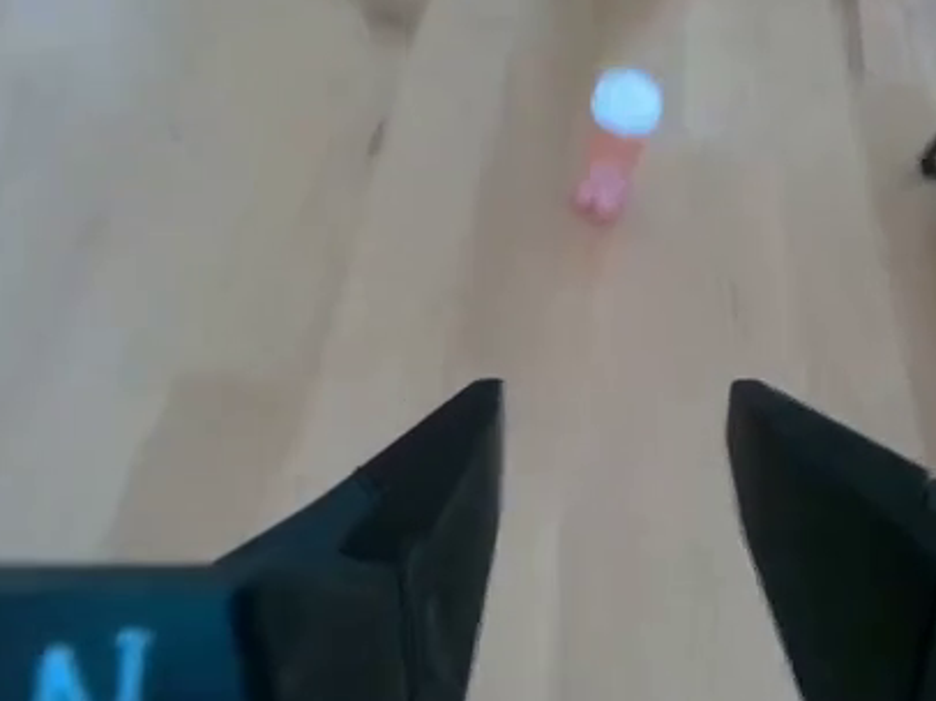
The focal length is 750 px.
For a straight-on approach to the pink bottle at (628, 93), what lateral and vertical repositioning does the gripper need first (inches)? Right: 0.7 inches, then up: 1.1 inches.
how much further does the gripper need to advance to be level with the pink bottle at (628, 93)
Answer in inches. 7.9 inches.
